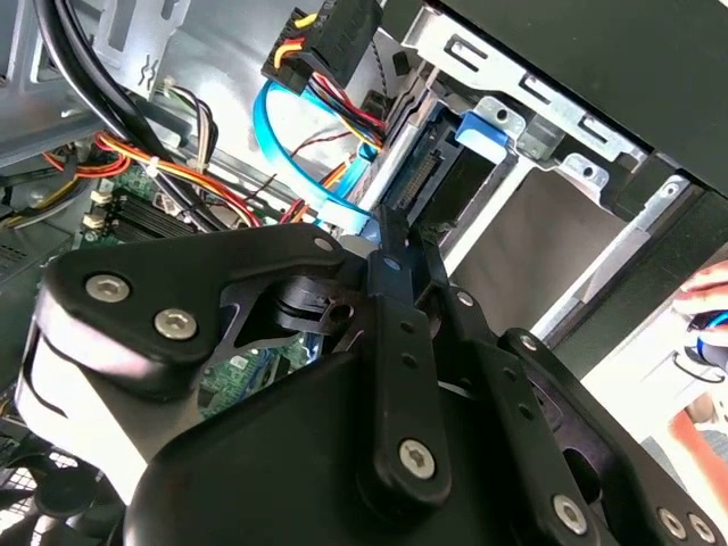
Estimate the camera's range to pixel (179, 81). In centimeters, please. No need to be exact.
I'd say 29 cm.
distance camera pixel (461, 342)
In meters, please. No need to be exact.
Estimated at 0.10 m.
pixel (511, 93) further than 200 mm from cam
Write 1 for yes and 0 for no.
0
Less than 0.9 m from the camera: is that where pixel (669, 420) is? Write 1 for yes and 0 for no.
1
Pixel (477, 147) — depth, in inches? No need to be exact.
Pixel (477, 147) sits about 6 in away.
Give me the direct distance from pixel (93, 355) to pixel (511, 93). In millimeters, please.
Straight line: 123 mm.
